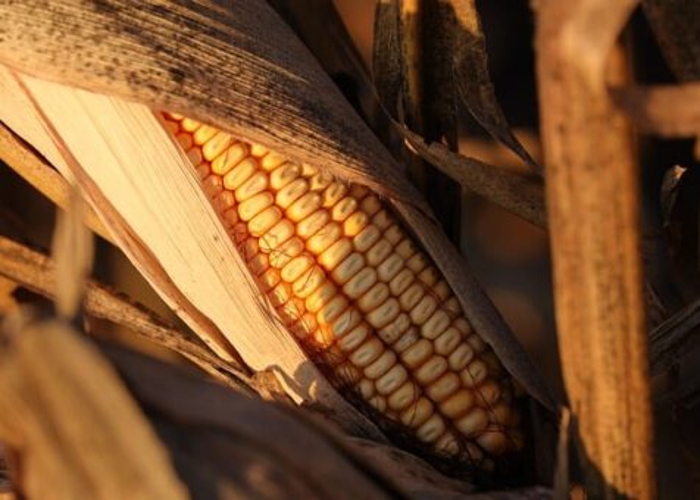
(1) To pick up the corn cob, how wide is it across?
Solution: Approximately 4.1 cm
(2) Looking at this photo, what's the depth of the brown leaf at (x=486, y=180)?
Solution: Approximately 42.8 cm
(3) If I'm looking through this camera, how far away is the corn cob?
Solution: Approximately 43.3 cm
